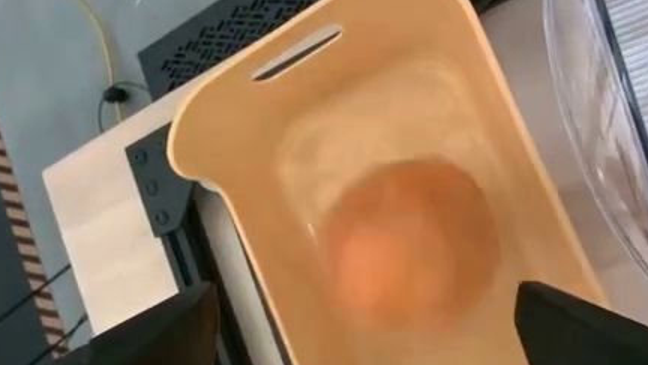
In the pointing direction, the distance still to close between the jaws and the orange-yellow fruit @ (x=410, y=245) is 14.7 cm.
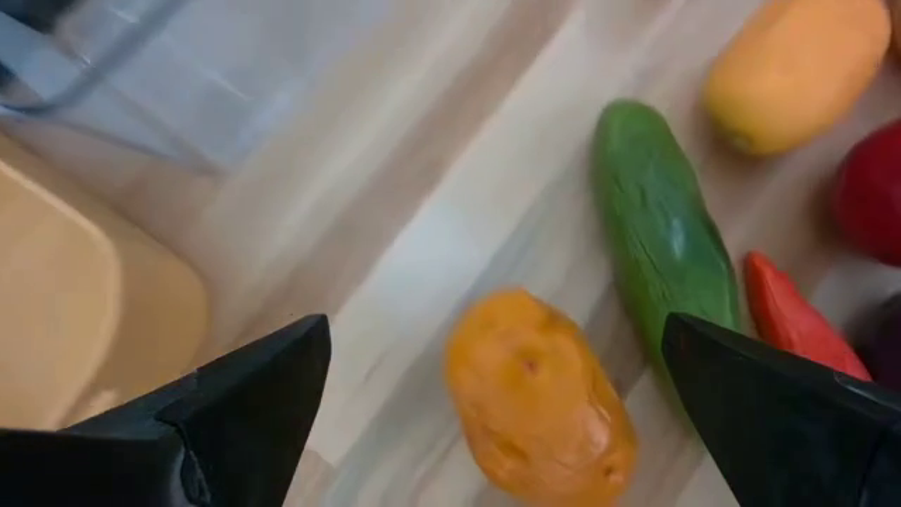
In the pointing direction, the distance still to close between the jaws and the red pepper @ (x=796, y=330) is 7.5 cm.
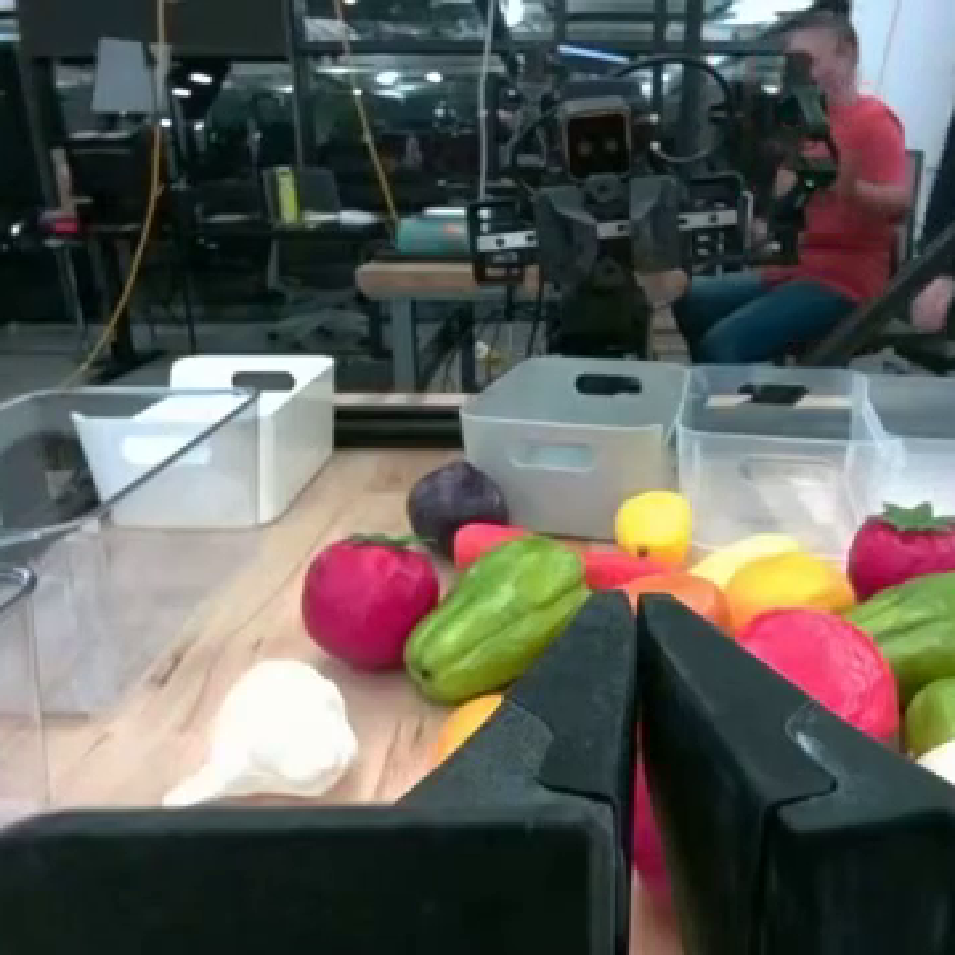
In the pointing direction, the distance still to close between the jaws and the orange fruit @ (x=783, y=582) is 28.4 cm.
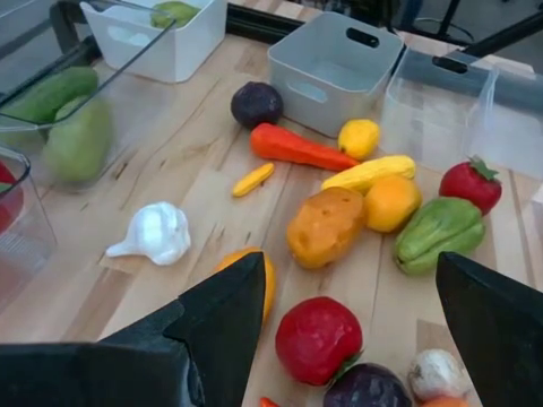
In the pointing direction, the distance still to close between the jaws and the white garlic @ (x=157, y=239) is 18.4 cm.
